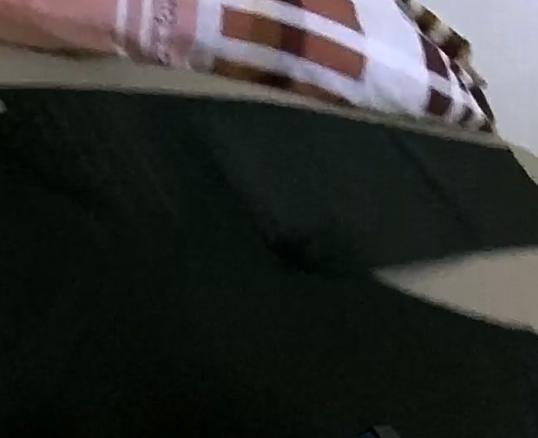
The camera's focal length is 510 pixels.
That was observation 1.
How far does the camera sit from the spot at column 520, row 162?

71.7 cm

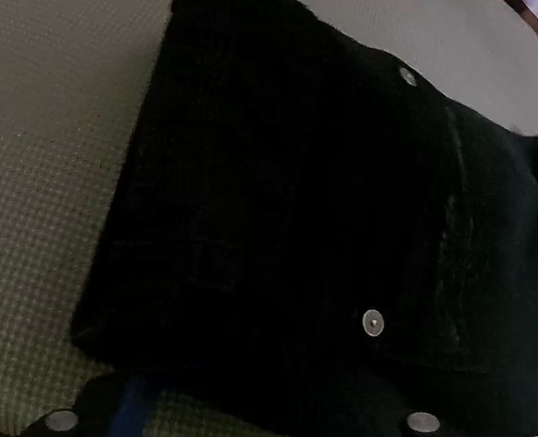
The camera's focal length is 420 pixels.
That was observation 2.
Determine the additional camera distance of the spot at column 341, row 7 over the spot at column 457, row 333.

8.3 cm

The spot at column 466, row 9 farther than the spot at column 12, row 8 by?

19.8 cm

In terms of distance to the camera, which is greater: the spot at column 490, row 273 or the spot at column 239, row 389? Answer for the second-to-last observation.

the spot at column 490, row 273

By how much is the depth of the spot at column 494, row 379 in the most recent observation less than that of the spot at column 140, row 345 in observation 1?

7.1 cm

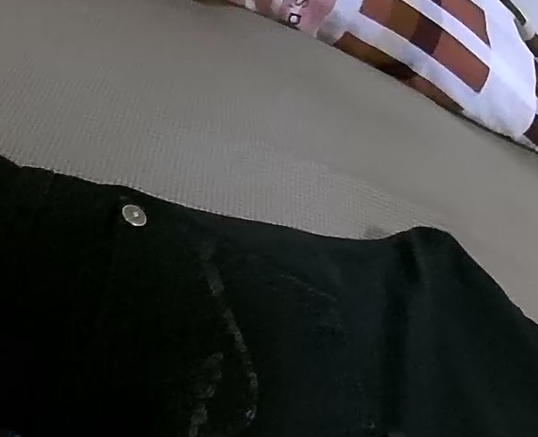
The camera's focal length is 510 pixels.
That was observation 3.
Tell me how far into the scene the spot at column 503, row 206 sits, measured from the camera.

46.1 cm

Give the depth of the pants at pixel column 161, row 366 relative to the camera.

16.3 cm

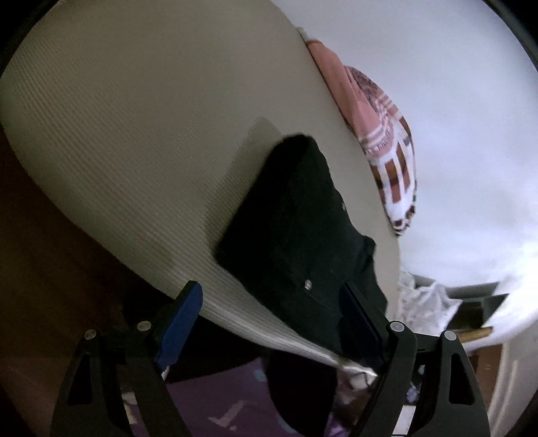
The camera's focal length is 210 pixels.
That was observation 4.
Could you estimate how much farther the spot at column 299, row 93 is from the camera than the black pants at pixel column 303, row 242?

11.2 cm

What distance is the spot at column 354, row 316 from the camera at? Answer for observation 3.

23.4 cm

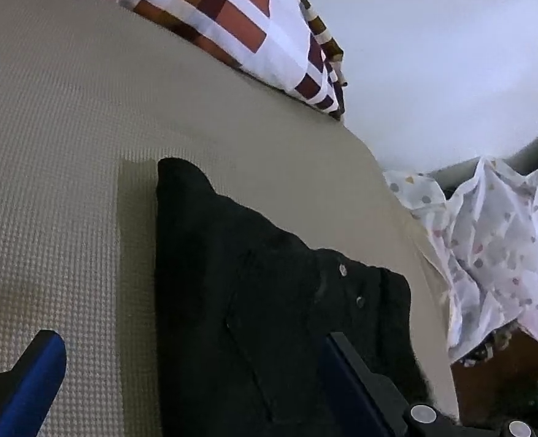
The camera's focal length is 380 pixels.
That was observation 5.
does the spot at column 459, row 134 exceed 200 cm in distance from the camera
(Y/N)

N

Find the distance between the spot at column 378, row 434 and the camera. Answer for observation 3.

20.5 cm

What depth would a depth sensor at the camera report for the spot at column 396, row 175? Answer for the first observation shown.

50.5 cm

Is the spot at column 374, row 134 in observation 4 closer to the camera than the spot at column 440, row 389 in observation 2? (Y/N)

N

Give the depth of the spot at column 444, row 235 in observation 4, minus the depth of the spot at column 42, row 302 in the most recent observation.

63.0 cm

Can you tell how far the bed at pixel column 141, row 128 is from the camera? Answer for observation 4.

11.6 cm

